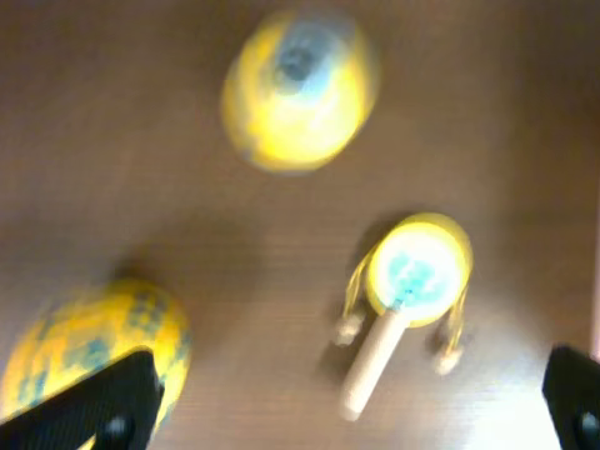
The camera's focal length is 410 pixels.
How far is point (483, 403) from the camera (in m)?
0.231
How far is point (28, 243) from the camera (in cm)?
19.5
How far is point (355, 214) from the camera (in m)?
0.213
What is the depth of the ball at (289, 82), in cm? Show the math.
Real span ≈ 5.5 cm
Opposite edges: (243, 48), (355, 132)
Span in pixels = √((355 − 243)² + (132 − 48)²) = 140 px
Distance = focal length × real span / span in pixels = 410 × 5.5 / 140 = 16.1 cm
